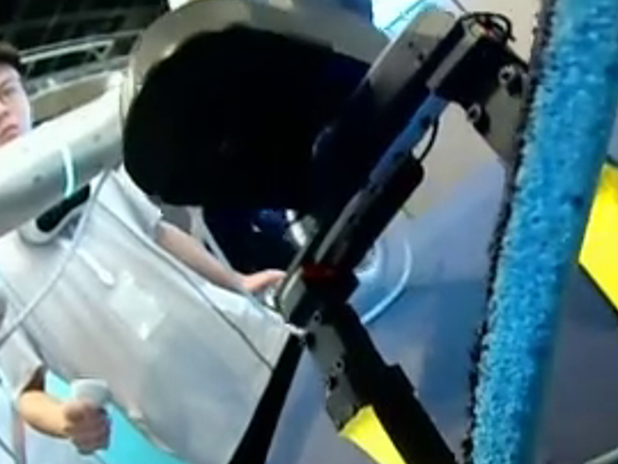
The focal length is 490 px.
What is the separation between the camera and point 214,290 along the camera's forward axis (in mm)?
926

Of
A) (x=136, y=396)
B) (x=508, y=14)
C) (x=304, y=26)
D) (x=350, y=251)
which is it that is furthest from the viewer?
(x=508, y=14)

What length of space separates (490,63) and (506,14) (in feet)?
6.14

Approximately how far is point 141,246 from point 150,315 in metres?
0.12

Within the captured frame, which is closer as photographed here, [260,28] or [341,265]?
[260,28]

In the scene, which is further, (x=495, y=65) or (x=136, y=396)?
(x=136, y=396)

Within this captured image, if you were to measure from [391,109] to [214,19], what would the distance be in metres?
0.06

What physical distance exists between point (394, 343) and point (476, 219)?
20.8cm

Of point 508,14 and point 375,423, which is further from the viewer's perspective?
point 508,14

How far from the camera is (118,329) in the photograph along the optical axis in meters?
0.82

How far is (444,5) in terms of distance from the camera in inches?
68.11

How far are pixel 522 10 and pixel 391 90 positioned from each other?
186.9 centimetres

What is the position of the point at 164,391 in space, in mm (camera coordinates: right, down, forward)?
(-288, 271, 848)

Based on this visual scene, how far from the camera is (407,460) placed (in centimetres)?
14.1

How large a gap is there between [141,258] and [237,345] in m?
0.25

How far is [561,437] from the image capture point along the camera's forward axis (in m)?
0.22

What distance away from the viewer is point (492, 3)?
166.8 centimetres

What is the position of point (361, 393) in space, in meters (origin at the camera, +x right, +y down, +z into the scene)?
(0.016, 0.054, 0.156)

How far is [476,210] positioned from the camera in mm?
644

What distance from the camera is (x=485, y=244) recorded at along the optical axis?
523 mm

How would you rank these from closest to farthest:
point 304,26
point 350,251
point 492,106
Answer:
point 492,106
point 304,26
point 350,251

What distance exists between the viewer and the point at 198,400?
0.87 m

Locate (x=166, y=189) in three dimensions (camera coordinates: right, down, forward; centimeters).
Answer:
(-4.8, -1.5, 15.5)
